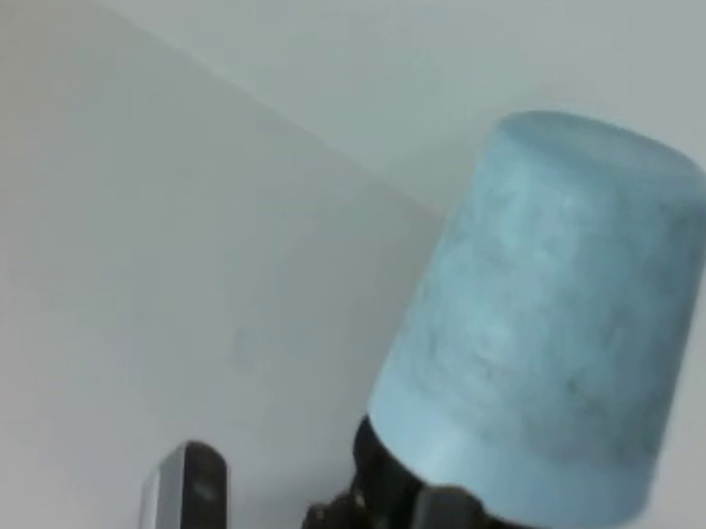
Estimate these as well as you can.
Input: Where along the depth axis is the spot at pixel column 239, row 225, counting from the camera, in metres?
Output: 1.364 metres
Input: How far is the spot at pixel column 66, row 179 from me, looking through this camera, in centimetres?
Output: 129.9 centimetres
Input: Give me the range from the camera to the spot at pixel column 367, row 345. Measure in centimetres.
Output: 140.9 centimetres
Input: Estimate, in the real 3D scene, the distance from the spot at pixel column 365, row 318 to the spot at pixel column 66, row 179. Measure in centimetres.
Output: 38.4 centimetres
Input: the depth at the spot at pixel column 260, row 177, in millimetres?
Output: 1378 millimetres
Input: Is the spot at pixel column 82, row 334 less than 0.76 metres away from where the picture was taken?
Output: no
